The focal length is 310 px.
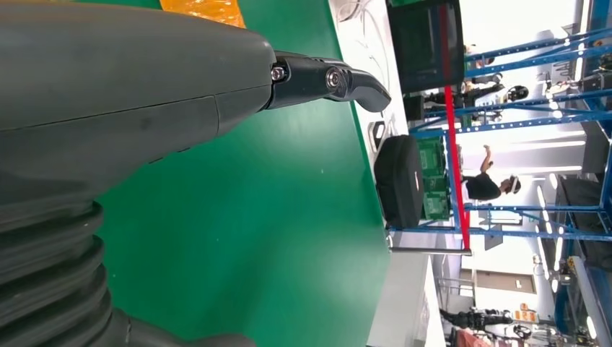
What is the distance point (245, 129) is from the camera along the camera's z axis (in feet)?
1.390
